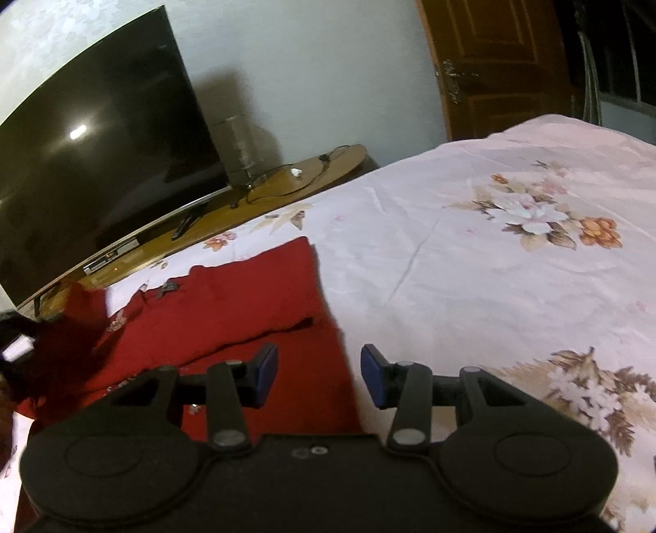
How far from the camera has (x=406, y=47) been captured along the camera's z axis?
0.967 metres

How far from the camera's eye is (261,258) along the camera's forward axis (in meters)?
0.394

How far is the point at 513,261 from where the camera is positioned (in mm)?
267

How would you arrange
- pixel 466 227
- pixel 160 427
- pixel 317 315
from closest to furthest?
1. pixel 160 427
2. pixel 317 315
3. pixel 466 227

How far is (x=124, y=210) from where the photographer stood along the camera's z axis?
826 millimetres

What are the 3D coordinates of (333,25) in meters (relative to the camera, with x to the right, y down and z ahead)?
(0.048, -0.976, 0.875)

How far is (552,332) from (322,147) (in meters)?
1.130

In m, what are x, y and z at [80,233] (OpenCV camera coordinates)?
(-0.831, -0.157, 0.806)

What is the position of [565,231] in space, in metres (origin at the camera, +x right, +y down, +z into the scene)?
(0.288, -0.056, 0.273)

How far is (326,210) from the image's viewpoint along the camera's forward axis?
0.477 meters

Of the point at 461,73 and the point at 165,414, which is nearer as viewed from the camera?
the point at 165,414

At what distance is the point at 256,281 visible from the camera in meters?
0.352

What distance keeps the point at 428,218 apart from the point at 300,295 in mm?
199

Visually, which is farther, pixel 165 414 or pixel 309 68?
pixel 309 68

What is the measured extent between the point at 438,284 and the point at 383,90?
1117 millimetres

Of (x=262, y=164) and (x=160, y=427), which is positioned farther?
(x=262, y=164)

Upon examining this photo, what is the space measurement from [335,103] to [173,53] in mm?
653

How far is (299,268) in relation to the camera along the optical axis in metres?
0.351

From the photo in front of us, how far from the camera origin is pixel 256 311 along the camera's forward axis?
1.008 ft

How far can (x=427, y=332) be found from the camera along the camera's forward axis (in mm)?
234

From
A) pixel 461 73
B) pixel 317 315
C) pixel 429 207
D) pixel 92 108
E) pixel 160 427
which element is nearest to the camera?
pixel 160 427

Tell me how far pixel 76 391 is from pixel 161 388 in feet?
1.113

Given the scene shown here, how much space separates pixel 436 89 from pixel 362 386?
1362 mm
